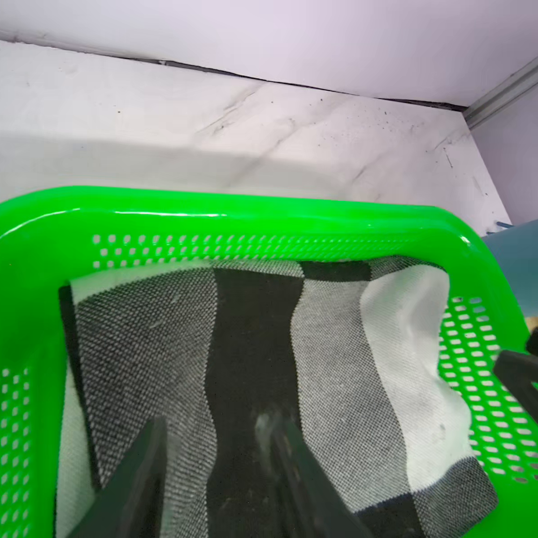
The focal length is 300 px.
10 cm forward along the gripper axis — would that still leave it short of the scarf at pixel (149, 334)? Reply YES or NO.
NO
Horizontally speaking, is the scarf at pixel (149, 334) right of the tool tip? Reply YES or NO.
NO
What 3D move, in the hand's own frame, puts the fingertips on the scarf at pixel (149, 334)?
left: 4.6 cm, down: 2.9 cm and forward: 8.2 cm
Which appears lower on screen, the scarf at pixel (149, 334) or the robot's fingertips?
the robot's fingertips
